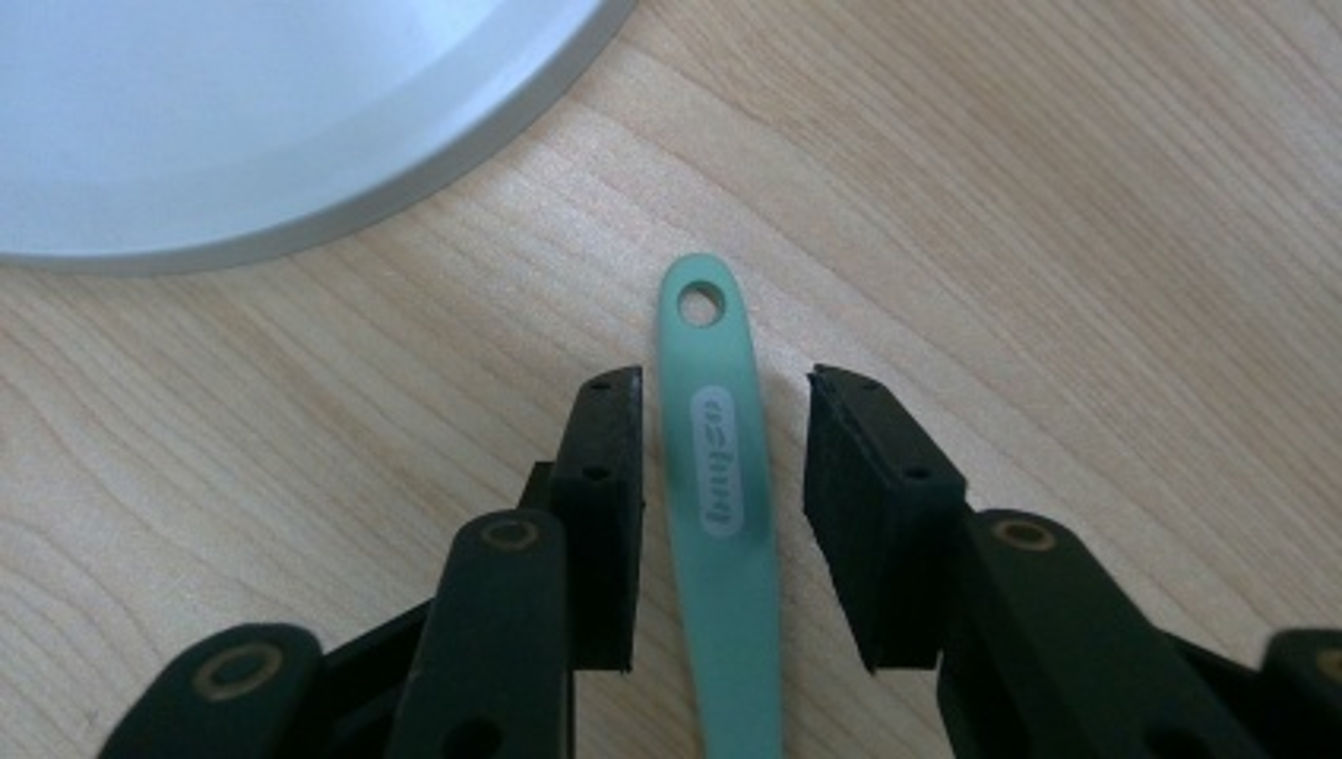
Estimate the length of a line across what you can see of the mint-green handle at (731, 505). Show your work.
Real span ≈ 1.7 cm
Edges: (669, 511), (766, 502)
Span in the image = √((766 - 669)² + (511 - 502)²) = 97 px
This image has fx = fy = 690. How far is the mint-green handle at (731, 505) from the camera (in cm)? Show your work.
Depth = focal length × real span / span in the image = 690 × 1.7 / 97 = 12.1 cm
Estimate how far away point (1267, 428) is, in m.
0.124
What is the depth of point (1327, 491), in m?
0.124
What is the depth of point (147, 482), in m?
0.119
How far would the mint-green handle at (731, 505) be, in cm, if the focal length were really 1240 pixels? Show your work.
Depth = focal length × real span / span in the image = 1240 × 1.7 / 97 = 21.7 cm
